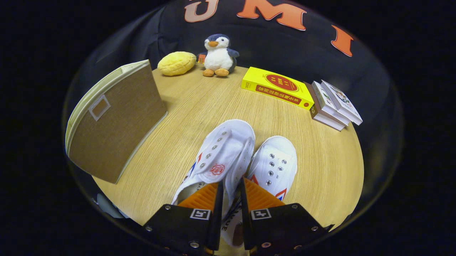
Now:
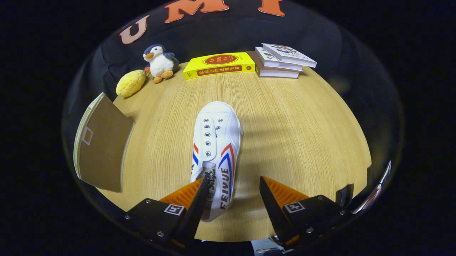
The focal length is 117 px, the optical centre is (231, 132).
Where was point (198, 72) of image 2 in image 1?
[258, 86]
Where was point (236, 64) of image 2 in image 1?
[297, 95]
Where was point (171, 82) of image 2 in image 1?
[224, 83]
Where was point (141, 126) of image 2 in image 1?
[172, 120]
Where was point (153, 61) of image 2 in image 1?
[213, 51]
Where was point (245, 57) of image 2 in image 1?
[304, 90]
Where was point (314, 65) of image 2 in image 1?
[359, 123]
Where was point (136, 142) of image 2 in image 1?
[159, 138]
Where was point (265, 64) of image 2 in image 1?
[323, 108]
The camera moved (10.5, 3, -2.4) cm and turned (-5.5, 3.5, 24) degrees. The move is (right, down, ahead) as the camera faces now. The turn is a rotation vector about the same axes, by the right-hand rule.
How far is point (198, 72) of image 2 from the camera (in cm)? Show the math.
Match in image 1: (258, 86)
Lens distortion: too large to triangulate
Estimated depth ≈ 34.7 cm
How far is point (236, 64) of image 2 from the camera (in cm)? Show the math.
Match in image 1: (297, 95)
Lens distortion: too large to triangulate
Estimated depth ≈ 33.7 cm
